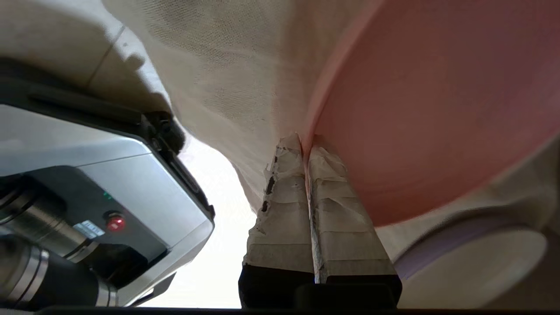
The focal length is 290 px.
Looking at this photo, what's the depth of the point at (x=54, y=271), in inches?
~14.0 in

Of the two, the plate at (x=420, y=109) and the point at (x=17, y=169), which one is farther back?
the point at (x=17, y=169)

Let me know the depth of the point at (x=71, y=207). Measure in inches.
~16.0 in

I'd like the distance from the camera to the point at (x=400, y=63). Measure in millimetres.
~134 mm

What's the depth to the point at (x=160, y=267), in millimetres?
~546 mm

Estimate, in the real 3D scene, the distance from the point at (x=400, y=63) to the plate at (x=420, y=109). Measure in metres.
~0.035 m

